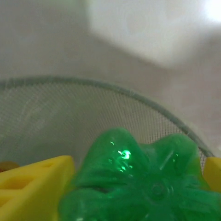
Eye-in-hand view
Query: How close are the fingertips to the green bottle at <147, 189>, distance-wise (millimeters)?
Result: 24 mm.
